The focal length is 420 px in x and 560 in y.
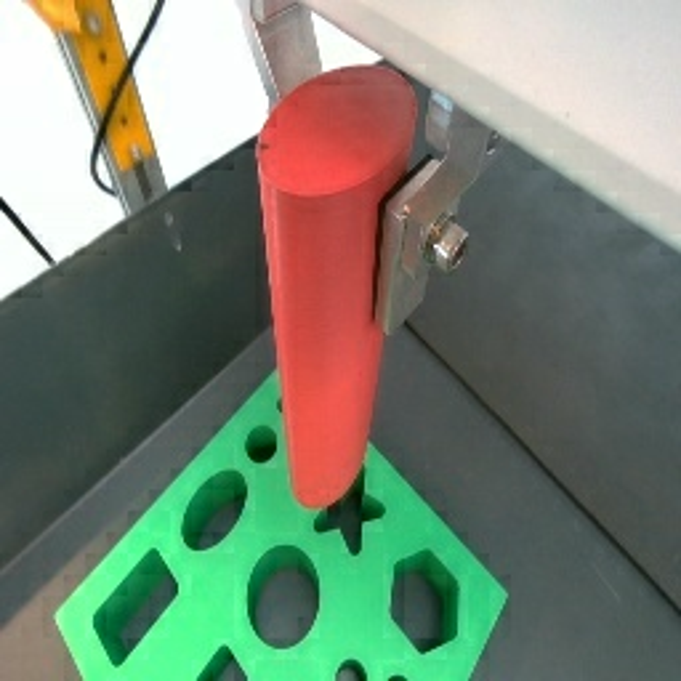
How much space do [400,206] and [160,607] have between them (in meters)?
0.331

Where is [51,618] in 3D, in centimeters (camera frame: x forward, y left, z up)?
(32.9, 22.5, -16.7)

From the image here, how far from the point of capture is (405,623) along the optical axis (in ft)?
1.089

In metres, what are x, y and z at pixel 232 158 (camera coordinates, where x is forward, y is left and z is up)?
(0.371, 0.089, 0.123)

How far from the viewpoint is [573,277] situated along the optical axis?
1.227ft

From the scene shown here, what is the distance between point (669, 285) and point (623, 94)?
35.8 centimetres

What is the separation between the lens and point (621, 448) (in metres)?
0.357

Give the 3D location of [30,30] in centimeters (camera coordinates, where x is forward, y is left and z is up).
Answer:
(47.4, 34.8, 26.8)

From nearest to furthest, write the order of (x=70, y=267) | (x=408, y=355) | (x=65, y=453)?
(x=70, y=267), (x=65, y=453), (x=408, y=355)

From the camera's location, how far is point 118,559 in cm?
30.5

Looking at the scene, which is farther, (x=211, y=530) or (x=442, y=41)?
(x=211, y=530)

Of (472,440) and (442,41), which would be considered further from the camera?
(472,440)

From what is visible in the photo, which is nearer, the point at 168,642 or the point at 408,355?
the point at 168,642

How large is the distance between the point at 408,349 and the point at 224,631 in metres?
0.272

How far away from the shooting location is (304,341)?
0.137 m

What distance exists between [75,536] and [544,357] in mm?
440

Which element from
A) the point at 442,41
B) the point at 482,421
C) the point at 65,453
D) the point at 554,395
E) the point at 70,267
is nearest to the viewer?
the point at 442,41

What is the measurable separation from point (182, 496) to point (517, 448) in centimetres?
31.1

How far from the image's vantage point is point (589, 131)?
69mm

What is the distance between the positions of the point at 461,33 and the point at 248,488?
0.302m

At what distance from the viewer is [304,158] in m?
0.108

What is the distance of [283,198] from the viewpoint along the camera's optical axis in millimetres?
105

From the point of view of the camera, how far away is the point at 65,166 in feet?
1.714
